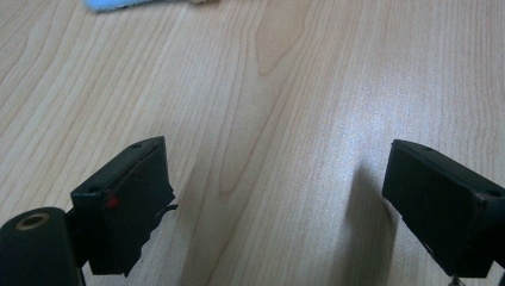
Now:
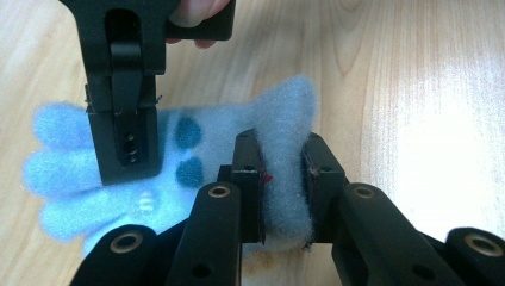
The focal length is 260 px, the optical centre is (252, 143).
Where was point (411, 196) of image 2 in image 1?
out of view
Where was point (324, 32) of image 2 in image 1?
out of view
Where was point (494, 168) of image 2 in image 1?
out of view
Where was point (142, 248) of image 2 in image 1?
on the gripper
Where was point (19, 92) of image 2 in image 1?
out of view
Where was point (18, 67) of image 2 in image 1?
out of view
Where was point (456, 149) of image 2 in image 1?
out of view
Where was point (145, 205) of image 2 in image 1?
out of view
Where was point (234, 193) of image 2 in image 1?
on the gripper
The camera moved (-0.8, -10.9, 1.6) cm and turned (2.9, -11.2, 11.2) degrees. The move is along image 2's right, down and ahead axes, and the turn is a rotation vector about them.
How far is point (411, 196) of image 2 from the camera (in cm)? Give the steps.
Same point in image 1: out of view, so can't triangulate
Depth by eye ≈ 11.5 cm
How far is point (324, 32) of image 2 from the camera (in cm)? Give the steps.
Same point in image 1: out of view, so can't triangulate
Depth by eye ≈ 15.9 cm
